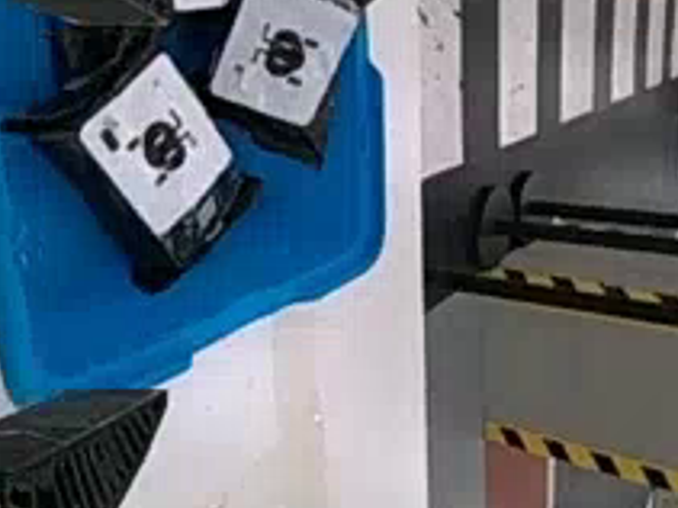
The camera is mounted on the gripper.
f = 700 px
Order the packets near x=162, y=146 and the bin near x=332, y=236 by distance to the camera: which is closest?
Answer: the packets
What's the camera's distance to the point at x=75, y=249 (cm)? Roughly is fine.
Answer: 34 centimeters
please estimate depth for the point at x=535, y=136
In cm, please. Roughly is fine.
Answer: 292 centimeters
